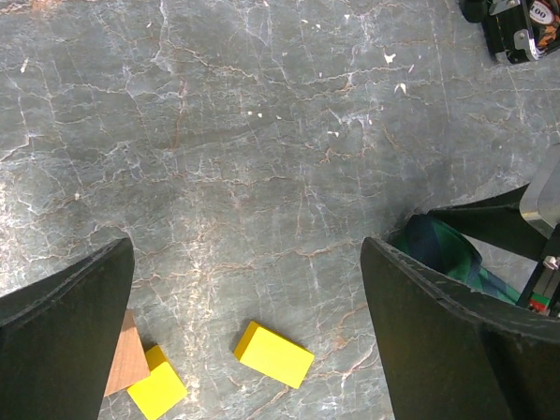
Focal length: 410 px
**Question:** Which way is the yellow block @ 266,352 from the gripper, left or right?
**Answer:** right

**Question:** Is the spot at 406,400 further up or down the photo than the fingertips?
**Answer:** down

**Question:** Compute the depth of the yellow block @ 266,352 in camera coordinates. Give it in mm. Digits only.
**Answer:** 260

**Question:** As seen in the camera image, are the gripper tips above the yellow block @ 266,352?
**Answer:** yes

